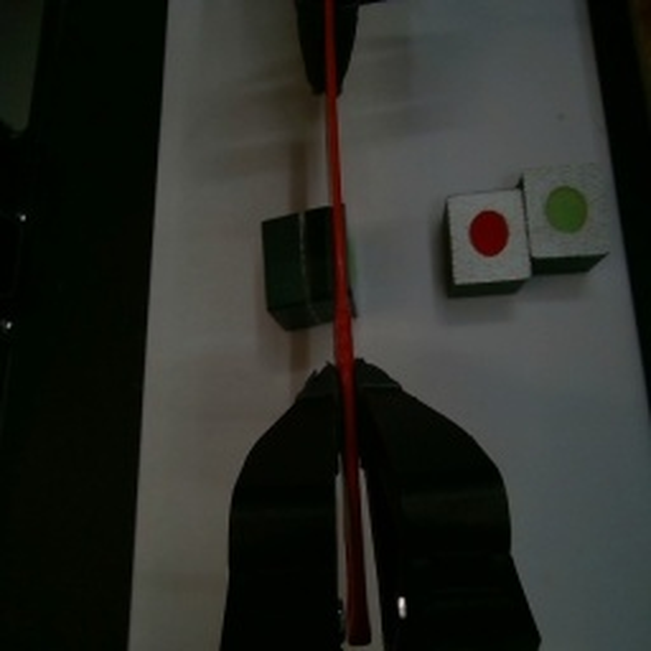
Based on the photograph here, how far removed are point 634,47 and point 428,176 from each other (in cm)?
13.0

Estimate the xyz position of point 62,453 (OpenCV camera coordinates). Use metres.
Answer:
(-0.158, 0.057, 0.234)

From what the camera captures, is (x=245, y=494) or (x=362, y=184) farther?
(x=362, y=184)

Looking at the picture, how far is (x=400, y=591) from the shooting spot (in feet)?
0.24

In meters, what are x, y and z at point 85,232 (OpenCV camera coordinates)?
(-0.159, -0.046, 0.258)

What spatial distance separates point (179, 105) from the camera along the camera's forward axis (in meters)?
0.27

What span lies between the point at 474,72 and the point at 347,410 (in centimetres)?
20.2

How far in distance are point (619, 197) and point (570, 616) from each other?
0.539 ft

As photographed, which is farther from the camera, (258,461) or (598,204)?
(598,204)

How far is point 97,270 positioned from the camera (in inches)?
9.91

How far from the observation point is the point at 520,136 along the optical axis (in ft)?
0.75

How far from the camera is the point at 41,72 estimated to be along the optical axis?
0.913 feet

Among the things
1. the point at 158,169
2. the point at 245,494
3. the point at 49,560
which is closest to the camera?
the point at 245,494

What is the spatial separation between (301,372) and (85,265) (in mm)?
152

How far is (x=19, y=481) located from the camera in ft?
0.76

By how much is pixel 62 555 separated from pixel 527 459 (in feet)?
0.84

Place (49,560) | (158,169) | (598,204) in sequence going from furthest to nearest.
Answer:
(158,169) → (49,560) → (598,204)

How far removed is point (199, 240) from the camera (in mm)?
246

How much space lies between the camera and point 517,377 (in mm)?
207

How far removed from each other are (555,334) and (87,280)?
0.28m

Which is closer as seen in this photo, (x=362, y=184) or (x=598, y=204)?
(x=598, y=204)

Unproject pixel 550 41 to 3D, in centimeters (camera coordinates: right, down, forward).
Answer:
(13.4, -12.8, 23.6)

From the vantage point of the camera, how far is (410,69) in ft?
0.81
